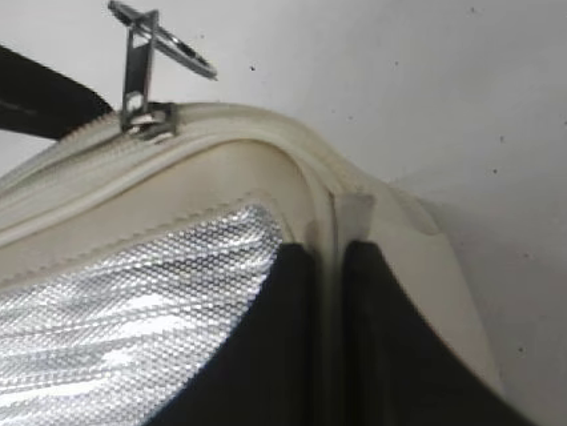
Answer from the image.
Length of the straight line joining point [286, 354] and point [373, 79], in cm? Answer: 19.8
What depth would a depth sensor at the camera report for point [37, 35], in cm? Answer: 36.4
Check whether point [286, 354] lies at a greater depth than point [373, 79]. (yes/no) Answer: No.
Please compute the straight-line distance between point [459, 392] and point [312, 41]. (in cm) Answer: 22.6
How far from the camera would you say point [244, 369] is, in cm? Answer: 8.2
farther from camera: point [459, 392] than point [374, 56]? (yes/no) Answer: No.
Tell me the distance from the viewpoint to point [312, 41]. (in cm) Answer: 27.9
